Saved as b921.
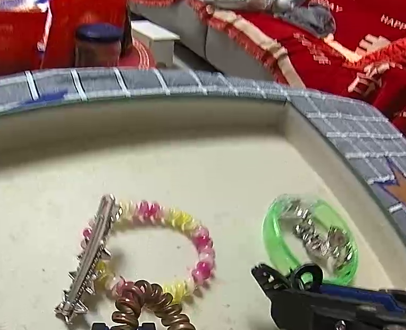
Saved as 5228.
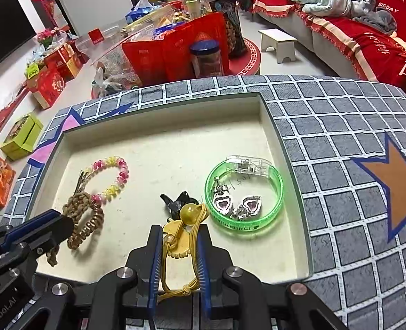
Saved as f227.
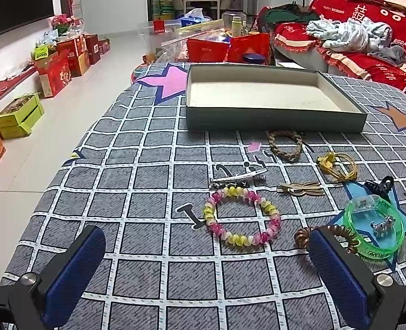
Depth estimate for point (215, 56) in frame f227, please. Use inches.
32.5
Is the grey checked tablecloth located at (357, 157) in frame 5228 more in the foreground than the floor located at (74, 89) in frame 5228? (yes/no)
yes
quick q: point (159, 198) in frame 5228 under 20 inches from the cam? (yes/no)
yes
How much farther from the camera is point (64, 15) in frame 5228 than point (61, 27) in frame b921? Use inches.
93.8
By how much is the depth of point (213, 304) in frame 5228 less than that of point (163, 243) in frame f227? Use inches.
5.3
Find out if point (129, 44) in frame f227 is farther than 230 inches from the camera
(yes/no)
no
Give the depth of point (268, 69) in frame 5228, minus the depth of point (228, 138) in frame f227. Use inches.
40.4
